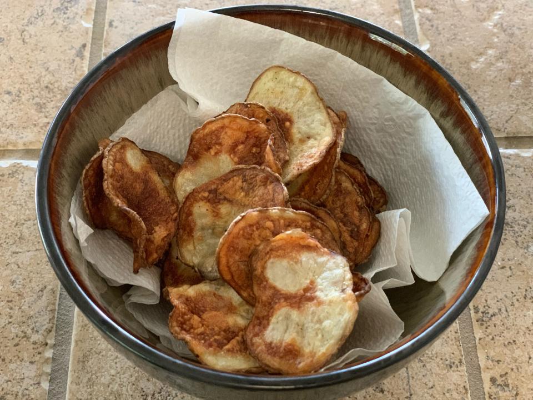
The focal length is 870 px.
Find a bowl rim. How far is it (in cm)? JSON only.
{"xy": [235, 378], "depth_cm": 28.6}
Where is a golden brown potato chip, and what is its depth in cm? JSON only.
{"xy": [299, 304], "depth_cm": 31.2}
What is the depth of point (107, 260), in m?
0.344
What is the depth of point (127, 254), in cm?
35.2
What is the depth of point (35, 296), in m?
0.407
